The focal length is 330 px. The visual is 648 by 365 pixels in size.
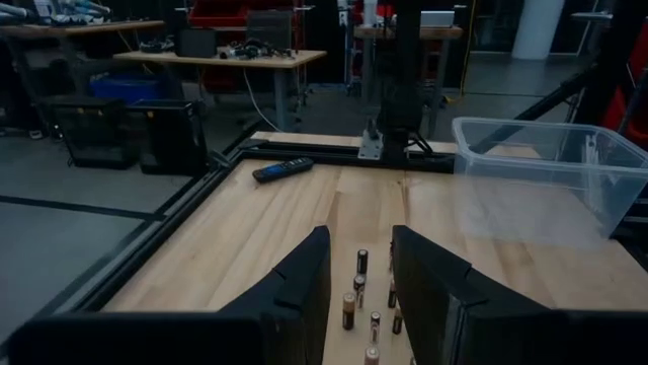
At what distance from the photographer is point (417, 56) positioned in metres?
0.646

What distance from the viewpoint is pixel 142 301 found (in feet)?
1.404

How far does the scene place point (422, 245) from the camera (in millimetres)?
88

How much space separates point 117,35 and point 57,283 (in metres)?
2.676

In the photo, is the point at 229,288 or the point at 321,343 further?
the point at 229,288

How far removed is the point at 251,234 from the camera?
551mm

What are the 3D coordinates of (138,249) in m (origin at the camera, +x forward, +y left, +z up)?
(0.491, 0.283, -0.097)

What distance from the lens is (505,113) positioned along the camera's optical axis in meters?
3.259

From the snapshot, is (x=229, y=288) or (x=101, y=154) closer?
(x=229, y=288)

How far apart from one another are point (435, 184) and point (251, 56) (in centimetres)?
231.7

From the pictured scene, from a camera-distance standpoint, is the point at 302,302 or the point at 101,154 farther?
the point at 101,154

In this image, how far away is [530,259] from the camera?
0.490m

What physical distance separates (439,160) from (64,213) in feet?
7.708

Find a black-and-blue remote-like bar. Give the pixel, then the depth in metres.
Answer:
(285, 168), 0.724 metres

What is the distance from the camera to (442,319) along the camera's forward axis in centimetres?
6.8

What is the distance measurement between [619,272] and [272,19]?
3.189 metres

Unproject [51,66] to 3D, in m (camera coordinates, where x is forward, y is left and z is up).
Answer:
(3.063, 2.597, 1.122)

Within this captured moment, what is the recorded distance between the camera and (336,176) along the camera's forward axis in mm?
724
